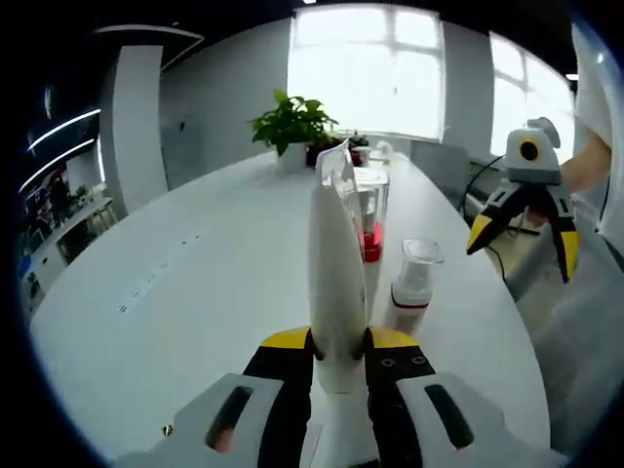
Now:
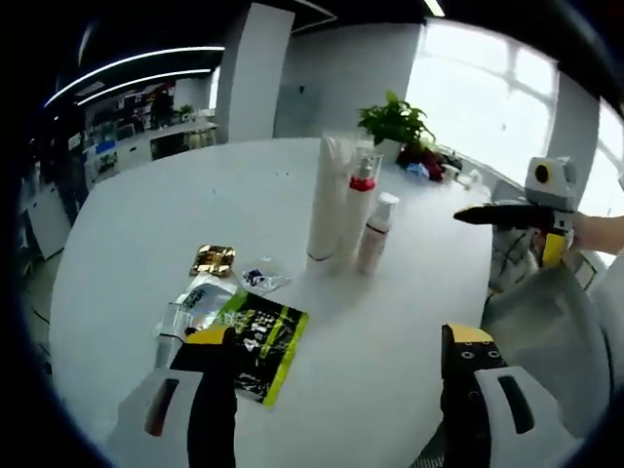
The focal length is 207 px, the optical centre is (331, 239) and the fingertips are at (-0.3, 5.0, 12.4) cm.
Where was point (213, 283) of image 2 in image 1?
out of view
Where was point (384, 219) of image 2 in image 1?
[419, 288]
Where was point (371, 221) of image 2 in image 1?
[405, 299]
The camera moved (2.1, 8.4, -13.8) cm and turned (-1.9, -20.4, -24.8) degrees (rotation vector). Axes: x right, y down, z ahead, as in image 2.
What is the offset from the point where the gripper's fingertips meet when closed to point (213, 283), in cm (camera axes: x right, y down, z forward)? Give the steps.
Match in image 1: out of view, so can't triangulate
Depth by eye ≈ 23.2 cm
Right of the camera ≈ -15.4 cm
Down from the camera ≈ 5.6 cm
Offset = (right, down, depth) - fingertips = (-15.4, 5.6, 23.2) - (-0.3, 5.0, 12.4) = (-15.1, 0.6, 10.8) cm
Between the fingers? no
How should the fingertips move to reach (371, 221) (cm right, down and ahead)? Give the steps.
Match in image 1: (405, 299)
Lens distortion: small
Without the rotation = (405, 299) rotated by (1.9, 20.4, 24.8) degrees = (460, 350)
Parallax in y = 350 - 221 = 129 px
Pixels from centre = 350 - 239 = 111 px
Depth = (focal length * move down - pixels from centre * move ahead) / parallax = (207 * 8.4 - 111 * (-13.8)) / 129 = (1738.8 - (-1531.8)) / 129 = 3270.6 / 129 = 25.4 cm
Right of the camera ≈ 5.0 cm
Down from the camera ≈ -2.3 cm
Offset = (right, down, depth) - fingertips = (5.0, -2.3, 25.4) - (-0.3, 5.0, 12.4) = (5.3, -7.3, 13.0) cm
Between the fingers? no
